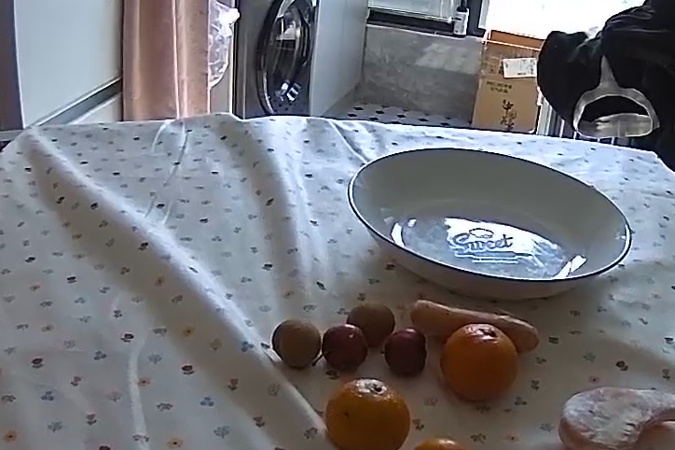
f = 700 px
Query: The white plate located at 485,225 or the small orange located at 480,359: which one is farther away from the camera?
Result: the white plate
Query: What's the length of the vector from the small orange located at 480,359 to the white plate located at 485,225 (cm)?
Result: ~20.2 cm
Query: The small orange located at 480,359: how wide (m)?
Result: ~0.042 m
